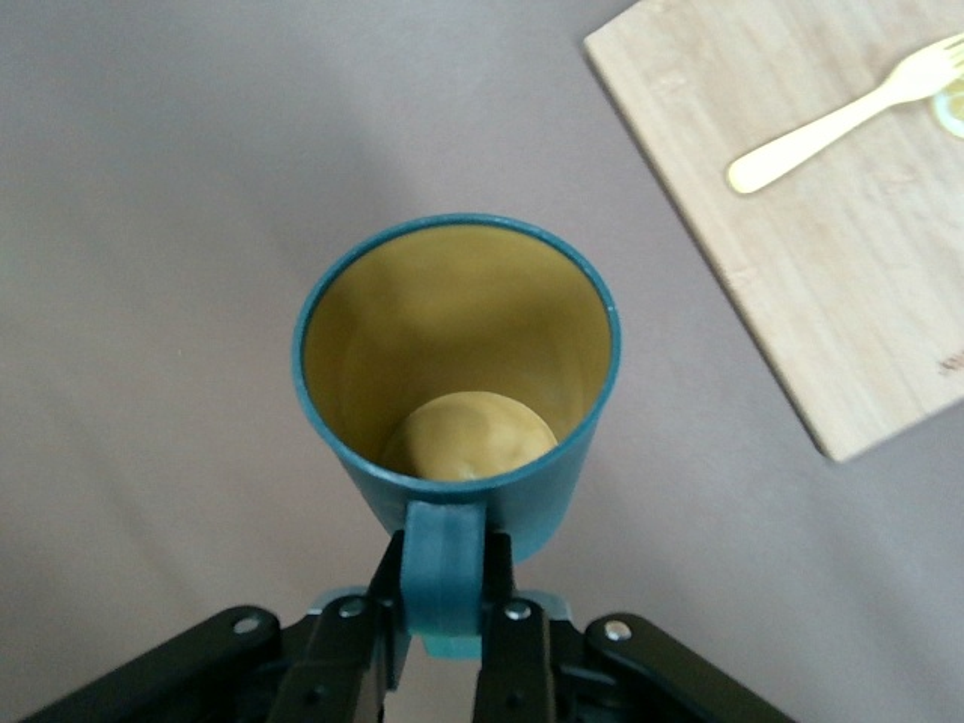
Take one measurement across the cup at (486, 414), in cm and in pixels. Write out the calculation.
True size ≈ 10.5 cm
Opposite edges: (396, 226), (547, 540)
Apparent size = √((547 - 396)² + (540 - 226)²) = 348 px
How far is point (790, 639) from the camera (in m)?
0.423
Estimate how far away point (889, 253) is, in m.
0.372
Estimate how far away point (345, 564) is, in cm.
45.2
